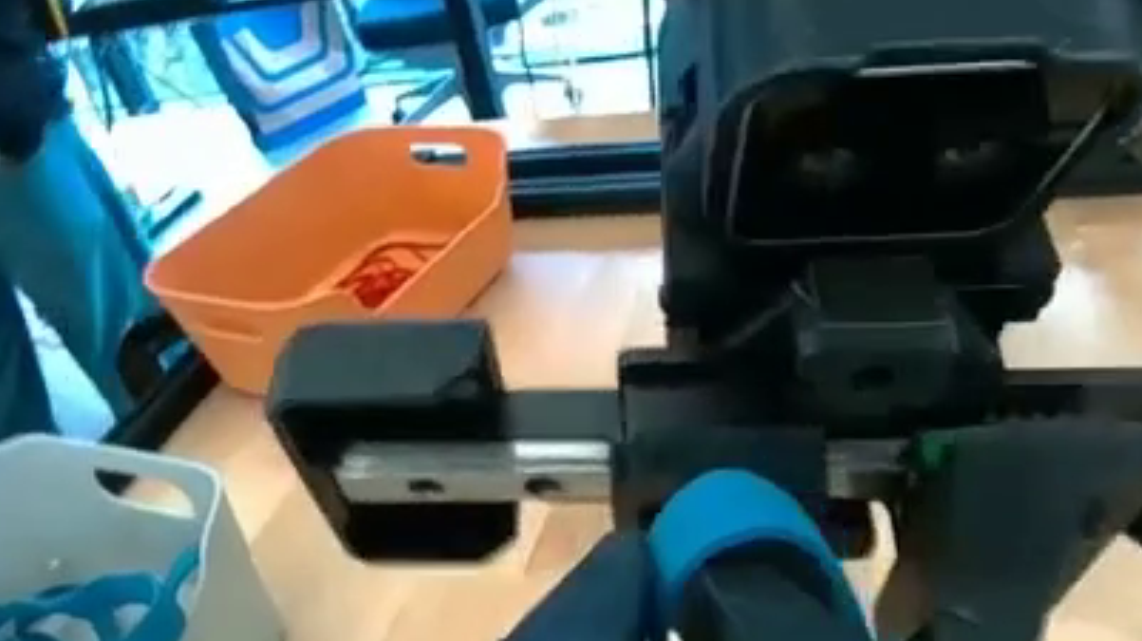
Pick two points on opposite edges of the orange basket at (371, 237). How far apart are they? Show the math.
Real size: about 21.2 cm
Edge pixels: (174, 315), (505, 182)
Size in pixels = sqrt((505 - 174)^2 + (315 - 182)^2) = 357 px
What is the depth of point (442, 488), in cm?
15.2
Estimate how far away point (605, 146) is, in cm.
64.2
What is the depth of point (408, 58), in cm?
283.1
